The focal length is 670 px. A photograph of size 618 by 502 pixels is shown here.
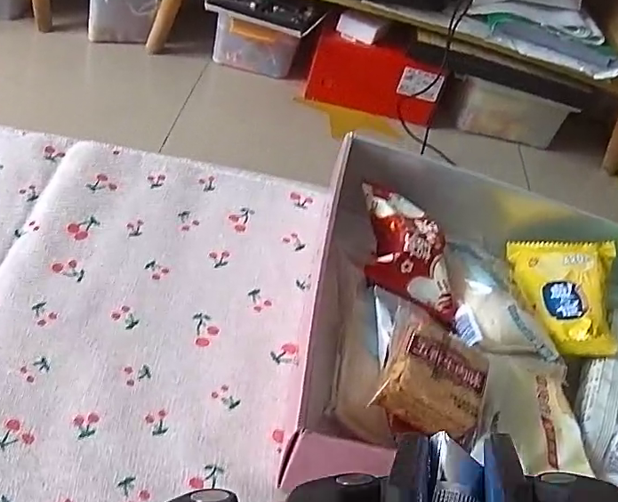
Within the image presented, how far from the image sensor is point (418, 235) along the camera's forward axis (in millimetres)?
319

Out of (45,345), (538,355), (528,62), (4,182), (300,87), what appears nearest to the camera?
(45,345)

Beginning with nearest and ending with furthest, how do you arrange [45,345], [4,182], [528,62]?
[45,345] < [4,182] < [528,62]

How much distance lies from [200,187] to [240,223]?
3.6 centimetres

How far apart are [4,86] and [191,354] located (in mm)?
859

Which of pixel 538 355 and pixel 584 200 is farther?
pixel 584 200

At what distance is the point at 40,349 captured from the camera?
271 mm

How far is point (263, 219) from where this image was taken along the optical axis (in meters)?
0.363

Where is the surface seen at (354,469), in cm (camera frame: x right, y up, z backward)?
(1.5, -7.8, -22.9)

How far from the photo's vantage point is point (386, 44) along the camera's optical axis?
1.045 metres

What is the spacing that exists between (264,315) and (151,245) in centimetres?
7.0

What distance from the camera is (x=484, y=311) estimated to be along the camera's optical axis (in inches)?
11.95

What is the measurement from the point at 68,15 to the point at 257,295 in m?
1.010

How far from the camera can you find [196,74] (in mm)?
1084

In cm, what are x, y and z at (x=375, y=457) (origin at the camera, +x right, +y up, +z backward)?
(2.2, -7.1, -22.3)

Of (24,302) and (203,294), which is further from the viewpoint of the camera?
(203,294)

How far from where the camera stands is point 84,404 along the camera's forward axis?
0.257 m

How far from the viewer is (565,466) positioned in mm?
250

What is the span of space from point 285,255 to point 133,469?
0.143m

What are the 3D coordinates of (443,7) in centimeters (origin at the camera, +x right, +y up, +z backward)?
(19.5, 38.2, -97.2)

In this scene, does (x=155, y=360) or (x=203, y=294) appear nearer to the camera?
(x=155, y=360)

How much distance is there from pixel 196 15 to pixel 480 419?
103.4cm

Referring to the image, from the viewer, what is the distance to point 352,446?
0.724 feet
